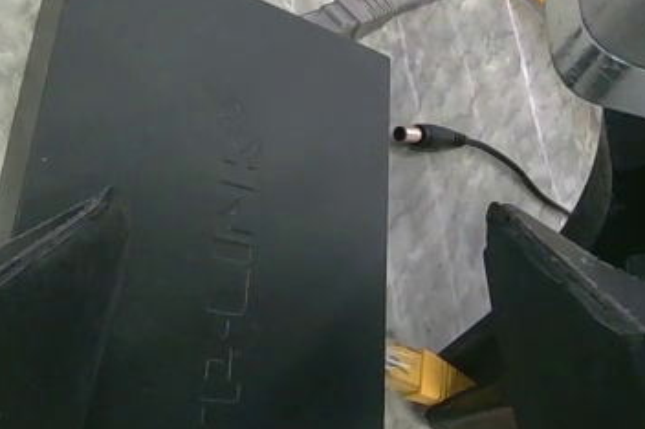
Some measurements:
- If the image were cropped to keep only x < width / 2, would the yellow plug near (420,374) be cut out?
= yes
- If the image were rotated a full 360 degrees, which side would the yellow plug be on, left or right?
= right
